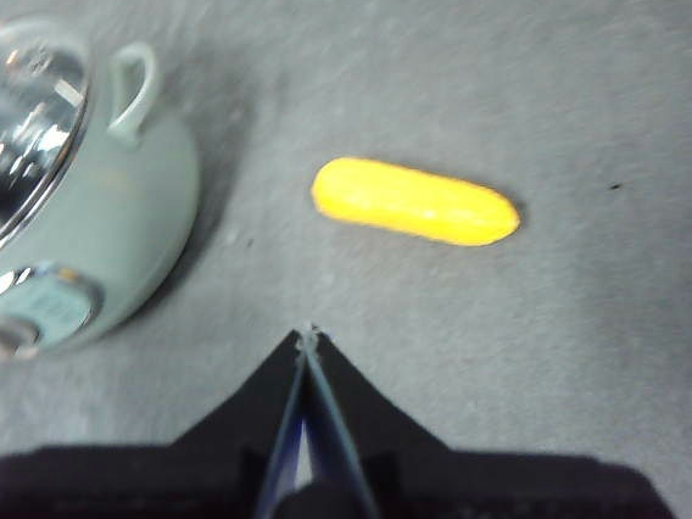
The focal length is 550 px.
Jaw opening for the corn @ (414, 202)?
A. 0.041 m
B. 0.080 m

A

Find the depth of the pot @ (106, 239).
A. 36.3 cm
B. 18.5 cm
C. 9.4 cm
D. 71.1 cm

A

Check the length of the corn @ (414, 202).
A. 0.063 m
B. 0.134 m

B

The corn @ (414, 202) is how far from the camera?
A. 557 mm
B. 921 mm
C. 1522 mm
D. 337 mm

D

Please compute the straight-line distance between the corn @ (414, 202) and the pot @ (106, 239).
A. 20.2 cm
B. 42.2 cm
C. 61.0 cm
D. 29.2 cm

A

